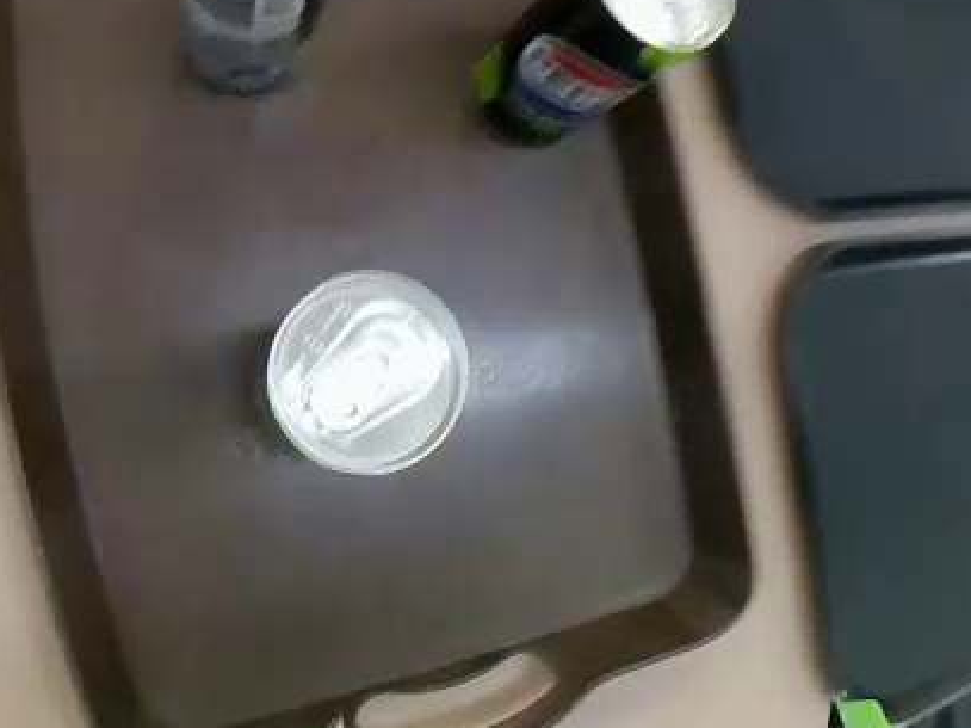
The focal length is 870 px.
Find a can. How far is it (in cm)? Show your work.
Pixel: (368, 373)
Edge pixels: (294, 447), (439, 302)
Span in the image = sqrt((439 - 294)^2 + (447 - 302)^2) = 205 px
Actual span: about 5.4 cm
Distance = focal length * actual span / span in the image = 870 * 5.4 / 205 = 22.9 cm
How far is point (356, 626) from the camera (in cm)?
34.6
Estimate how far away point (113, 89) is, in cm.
29.5
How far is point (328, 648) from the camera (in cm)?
34.3
